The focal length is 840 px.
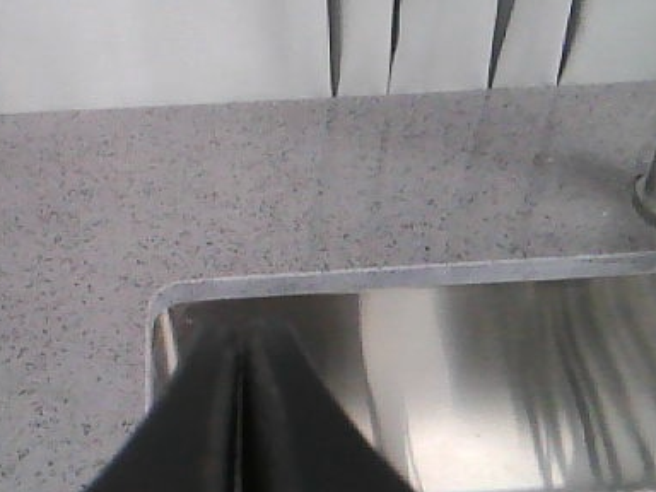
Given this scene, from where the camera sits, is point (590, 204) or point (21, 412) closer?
point (21, 412)

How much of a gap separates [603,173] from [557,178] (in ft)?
0.096

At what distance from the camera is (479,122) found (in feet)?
1.865

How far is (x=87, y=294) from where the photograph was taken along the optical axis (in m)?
0.429

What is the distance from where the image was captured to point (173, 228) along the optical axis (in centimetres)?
47.2

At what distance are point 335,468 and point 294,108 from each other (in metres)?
0.506

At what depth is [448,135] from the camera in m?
0.555

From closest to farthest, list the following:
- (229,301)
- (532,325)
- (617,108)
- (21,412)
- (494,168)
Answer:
(21,412), (229,301), (532,325), (494,168), (617,108)

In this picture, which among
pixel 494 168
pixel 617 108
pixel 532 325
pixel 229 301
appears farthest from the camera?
pixel 617 108

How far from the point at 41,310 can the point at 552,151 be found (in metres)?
0.325

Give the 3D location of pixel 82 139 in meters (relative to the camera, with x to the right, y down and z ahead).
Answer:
(-0.160, -0.069, 0.536)

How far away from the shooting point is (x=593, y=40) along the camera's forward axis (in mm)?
581

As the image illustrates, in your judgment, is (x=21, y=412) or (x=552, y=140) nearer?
(x=21, y=412)

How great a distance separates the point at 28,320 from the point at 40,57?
8.08 inches

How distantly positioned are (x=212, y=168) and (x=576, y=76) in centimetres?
26.6

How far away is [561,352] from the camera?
502 millimetres

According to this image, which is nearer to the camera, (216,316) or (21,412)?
(21,412)

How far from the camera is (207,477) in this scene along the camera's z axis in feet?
0.260

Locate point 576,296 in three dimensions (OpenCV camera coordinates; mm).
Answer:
(133, 26, 479)

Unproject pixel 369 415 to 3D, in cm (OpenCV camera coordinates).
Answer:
(2.3, 9.5, 49.3)

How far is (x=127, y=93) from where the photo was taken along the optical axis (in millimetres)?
563

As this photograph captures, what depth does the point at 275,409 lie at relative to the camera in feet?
0.305
